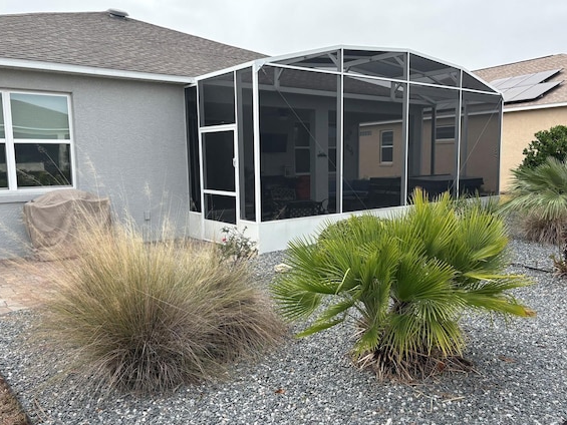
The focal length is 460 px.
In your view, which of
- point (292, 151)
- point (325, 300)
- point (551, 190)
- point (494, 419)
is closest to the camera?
point (494, 419)

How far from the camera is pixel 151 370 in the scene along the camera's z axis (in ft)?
10.5

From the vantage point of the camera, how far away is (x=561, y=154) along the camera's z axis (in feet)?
33.5

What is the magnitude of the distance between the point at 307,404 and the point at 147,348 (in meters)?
1.17

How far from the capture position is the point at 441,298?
277 cm

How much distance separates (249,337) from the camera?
149 inches

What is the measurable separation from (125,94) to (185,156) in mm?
1619

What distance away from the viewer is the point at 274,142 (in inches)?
305

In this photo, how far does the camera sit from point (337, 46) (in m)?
8.21

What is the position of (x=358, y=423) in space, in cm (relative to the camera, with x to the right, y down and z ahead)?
(46, 128, 274)

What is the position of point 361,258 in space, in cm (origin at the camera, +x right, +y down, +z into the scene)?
(49, 29, 285)

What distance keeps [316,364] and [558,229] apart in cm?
615

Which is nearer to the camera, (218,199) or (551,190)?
(551,190)

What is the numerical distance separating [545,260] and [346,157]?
379 centimetres

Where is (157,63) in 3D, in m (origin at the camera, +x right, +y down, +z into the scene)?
(-2.52, -2.97, 9.22)

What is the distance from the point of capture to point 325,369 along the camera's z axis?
3433mm

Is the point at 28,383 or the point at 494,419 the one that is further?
the point at 28,383

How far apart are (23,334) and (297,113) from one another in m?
5.29

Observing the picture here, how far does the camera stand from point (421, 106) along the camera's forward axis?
33.1ft

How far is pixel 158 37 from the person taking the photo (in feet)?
36.9

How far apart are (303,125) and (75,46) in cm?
459

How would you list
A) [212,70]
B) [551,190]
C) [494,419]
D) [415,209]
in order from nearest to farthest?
1. [494,419]
2. [415,209]
3. [551,190]
4. [212,70]

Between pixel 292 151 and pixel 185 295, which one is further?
pixel 292 151
